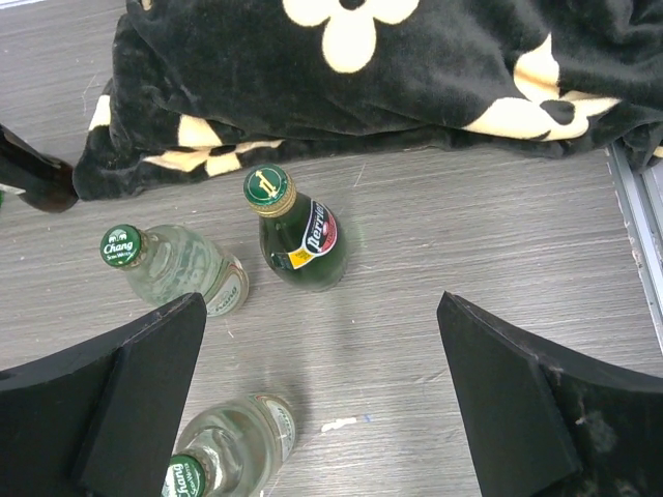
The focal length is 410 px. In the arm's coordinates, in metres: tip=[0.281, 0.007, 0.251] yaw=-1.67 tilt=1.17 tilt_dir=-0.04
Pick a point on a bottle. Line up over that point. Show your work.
Bottle: pixel (300, 238)
Spot straight below the gripper: (359, 346)
Gap right in the image ≈ -0.029 m
Gap up in the image ≈ 0.060 m
Image right, in the arm's axes = (cos(yaw), sin(yaw)) = (cos(-1.67), sin(-1.67)) = (-0.099, -0.995)
Image up, in the arm's axes = (-sin(yaw), cos(yaw)) = (0.995, -0.099)
Move = gap right × image right + gap up × image up = -0.029 × (-0.099, -0.995) + 0.060 × (0.995, -0.099) = (0.063, 0.023) m
New position = tip + move = (0.281, 0.007) + (0.063, 0.023) = (0.344, 0.030) m
Length of the move = √(0.063² + 0.023²) = 0.067 m
Lined up before the move (within 0.02 m)? 0.067 ≥ 0.02, so no
